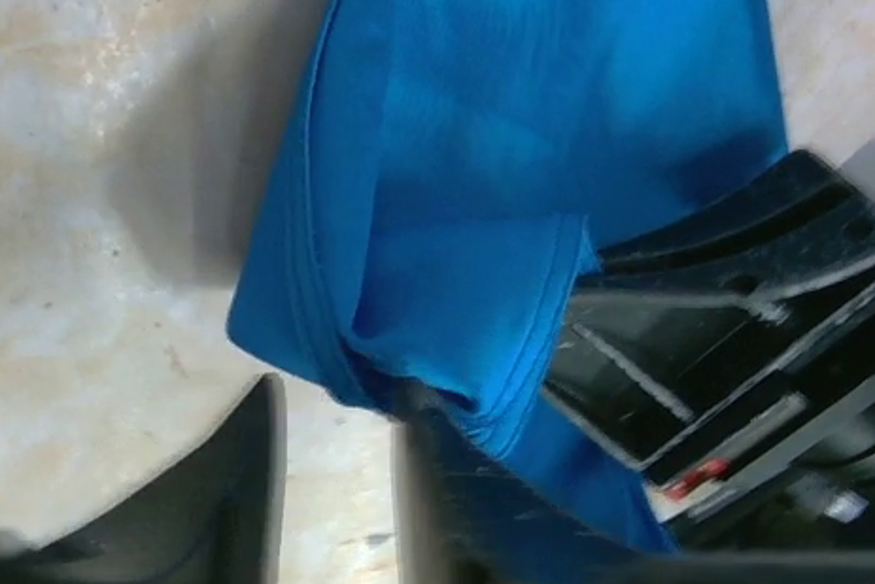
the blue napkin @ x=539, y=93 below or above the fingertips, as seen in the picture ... above
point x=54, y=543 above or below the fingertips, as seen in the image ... below
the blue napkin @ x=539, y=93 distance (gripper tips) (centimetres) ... 13
